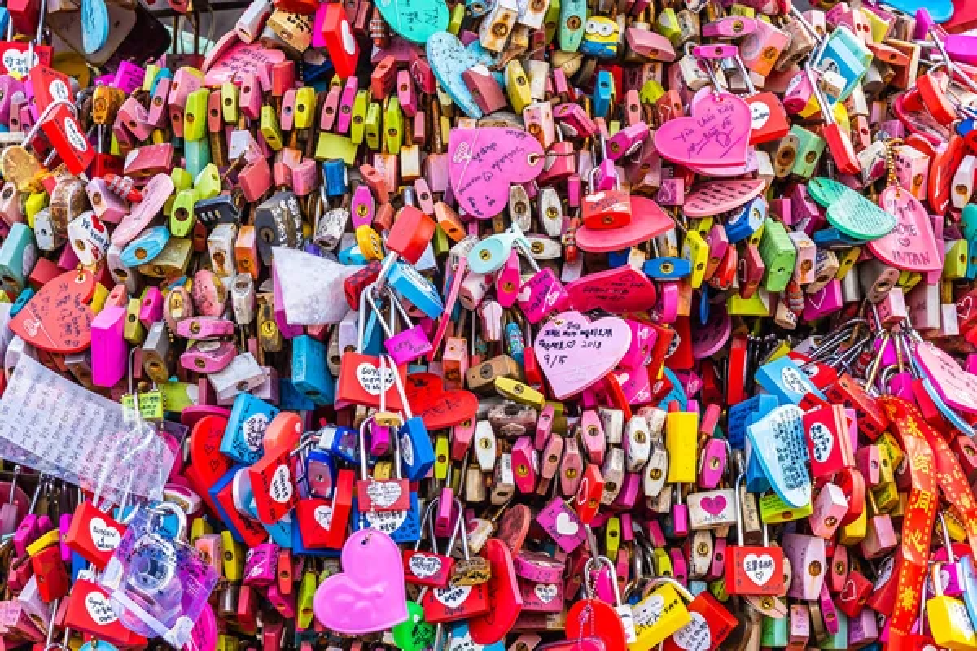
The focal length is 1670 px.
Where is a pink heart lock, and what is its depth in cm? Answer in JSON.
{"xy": [363, 586], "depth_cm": 117.3}
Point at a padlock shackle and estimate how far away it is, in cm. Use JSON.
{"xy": [738, 508], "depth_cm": 127.7}
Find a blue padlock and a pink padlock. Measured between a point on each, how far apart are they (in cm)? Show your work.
Blue padlock: at (246, 428), depth ~ 125.3 cm
Pink padlock: at (108, 347), depth ~ 127.6 cm
Gap in the image plane ~ 12.5 cm
Depth gap = 127.6 - 125.3 = 2.3 cm
Distance = sqrt(gap in the image plane**2 + depth gap**2) = sqrt(12.5**2 + 2.3**2) = 12.7 cm
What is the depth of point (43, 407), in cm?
128.3
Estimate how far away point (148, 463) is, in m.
1.26
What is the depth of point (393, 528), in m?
1.22
